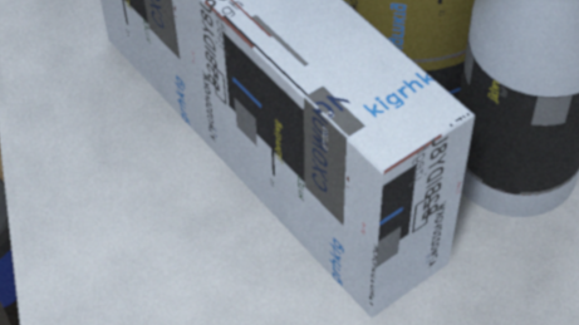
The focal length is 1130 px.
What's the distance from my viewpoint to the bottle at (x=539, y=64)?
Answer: 38.8 cm
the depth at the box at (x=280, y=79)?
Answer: 38.5 cm
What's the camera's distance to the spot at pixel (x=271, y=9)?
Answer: 40.2 cm
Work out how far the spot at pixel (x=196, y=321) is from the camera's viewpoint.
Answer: 43.0 cm
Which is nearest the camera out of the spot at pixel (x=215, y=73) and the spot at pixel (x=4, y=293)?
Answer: The spot at pixel (x=215, y=73)
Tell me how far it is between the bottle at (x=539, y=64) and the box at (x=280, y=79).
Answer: 8.9 cm
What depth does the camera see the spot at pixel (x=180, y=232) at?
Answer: 45.5 cm
